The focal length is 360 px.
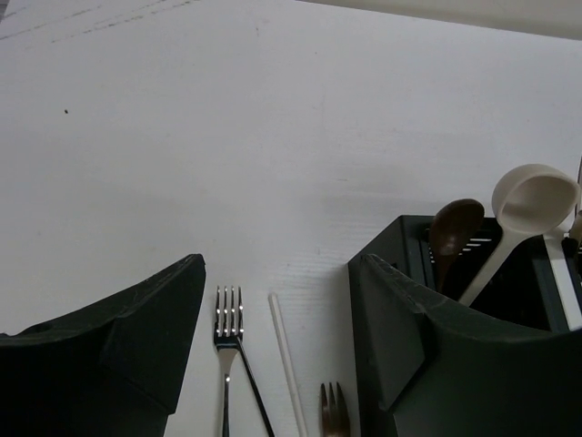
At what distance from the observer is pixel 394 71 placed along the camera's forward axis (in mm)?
460

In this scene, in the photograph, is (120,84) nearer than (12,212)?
No

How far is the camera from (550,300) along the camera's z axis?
9.18 inches

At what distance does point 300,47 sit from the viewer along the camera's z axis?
0.452m

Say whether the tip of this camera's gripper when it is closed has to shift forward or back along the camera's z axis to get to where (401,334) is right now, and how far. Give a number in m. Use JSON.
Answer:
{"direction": "back", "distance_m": 0.058}

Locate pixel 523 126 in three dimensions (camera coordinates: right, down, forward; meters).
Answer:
(0.298, -0.126, 0.457)

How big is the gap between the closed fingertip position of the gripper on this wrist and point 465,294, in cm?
18.8

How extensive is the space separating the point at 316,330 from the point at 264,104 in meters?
0.257

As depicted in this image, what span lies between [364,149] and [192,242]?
0.712ft

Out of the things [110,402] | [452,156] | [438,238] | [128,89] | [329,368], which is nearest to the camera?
[110,402]

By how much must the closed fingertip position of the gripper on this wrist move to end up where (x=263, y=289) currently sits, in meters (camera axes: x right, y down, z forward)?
(-0.023, 0.046, 0.188)

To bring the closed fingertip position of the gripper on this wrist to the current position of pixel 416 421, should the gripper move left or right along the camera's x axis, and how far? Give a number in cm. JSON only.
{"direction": "right", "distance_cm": 3.5}

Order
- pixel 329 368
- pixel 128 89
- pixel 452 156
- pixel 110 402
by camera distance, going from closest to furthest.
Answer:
pixel 110 402 < pixel 329 368 < pixel 128 89 < pixel 452 156

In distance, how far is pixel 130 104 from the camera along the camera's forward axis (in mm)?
390

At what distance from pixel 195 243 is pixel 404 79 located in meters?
0.333

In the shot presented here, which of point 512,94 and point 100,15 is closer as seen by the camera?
point 100,15

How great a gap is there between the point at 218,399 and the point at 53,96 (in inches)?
14.03

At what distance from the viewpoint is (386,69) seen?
45.9cm

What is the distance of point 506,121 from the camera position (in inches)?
17.98

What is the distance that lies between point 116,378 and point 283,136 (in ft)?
1.153

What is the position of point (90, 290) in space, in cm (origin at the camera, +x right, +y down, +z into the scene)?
(-18.2, 6.0, 31.6)

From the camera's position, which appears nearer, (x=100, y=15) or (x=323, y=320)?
(x=323, y=320)

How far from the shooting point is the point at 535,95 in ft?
1.577

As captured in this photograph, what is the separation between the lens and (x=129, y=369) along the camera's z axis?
0.083 meters

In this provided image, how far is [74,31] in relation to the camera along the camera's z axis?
414 millimetres

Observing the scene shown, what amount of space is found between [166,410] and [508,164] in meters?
0.462

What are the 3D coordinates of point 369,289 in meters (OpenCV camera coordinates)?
(0.028, 0.024, 0.129)
